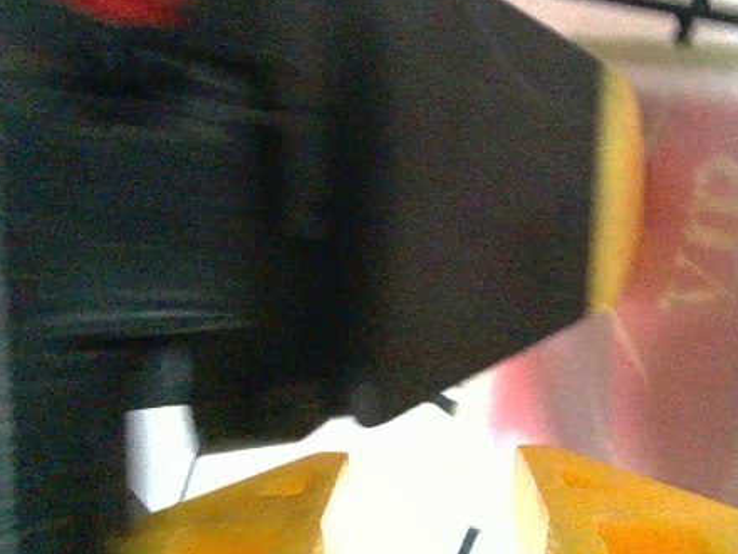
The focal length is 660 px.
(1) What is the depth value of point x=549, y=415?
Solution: Looks like 138 mm.
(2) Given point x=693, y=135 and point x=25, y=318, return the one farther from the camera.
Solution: The more distant is point x=693, y=135.
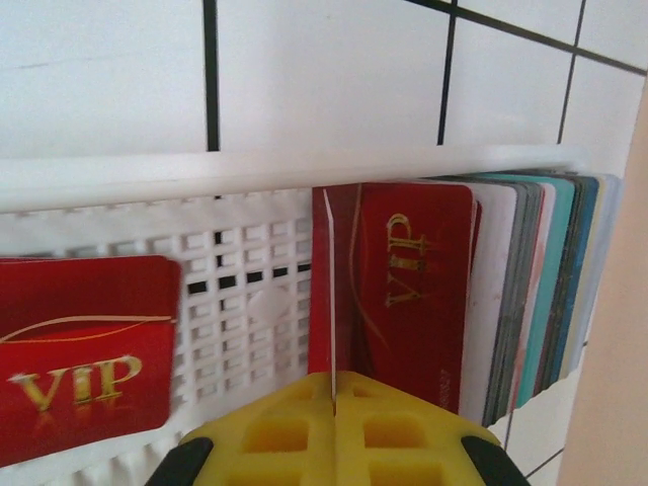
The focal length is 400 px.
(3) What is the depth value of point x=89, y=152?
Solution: Looks like 101 mm.
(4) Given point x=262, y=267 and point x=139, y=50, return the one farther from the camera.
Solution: The more distant is point x=262, y=267.
